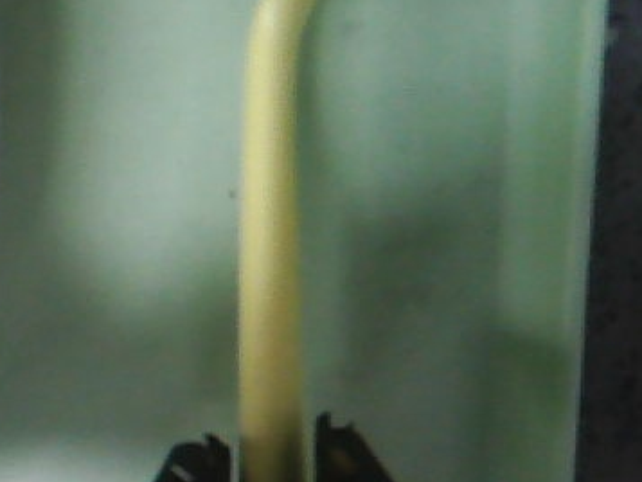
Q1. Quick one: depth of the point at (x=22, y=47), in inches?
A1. 4.9 in.

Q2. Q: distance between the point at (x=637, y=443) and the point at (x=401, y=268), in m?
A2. 0.049 m.

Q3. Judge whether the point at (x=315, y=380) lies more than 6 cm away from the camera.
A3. Yes.

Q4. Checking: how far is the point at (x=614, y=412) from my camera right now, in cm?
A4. 14.5 cm.

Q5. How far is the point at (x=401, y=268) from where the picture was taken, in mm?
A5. 135 mm.

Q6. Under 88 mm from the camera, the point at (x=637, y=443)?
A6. No.

